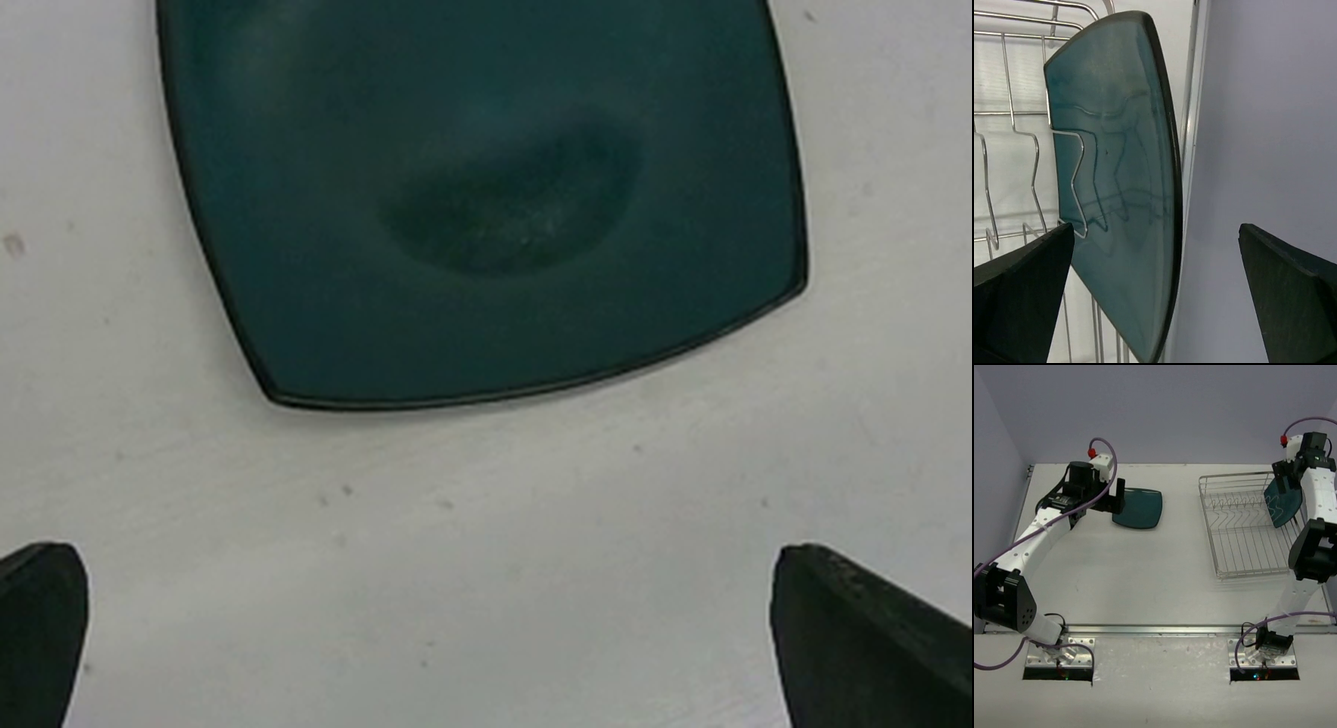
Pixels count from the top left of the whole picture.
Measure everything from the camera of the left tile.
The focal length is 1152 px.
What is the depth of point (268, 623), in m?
0.349
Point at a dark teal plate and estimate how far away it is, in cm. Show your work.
Pixel: (480, 95)
Edge pixels: (180, 161), (775, 34)
Size in pixels = sqrt((775 - 180)**2 + (161 - 34)**2) = 608 px
True size ~ 18.4 cm
Distance from the camera = focal length * true size / size in pixels = 1152 * 18.4 / 608 = 34.9 cm
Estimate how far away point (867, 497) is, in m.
0.365
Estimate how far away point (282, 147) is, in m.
0.335
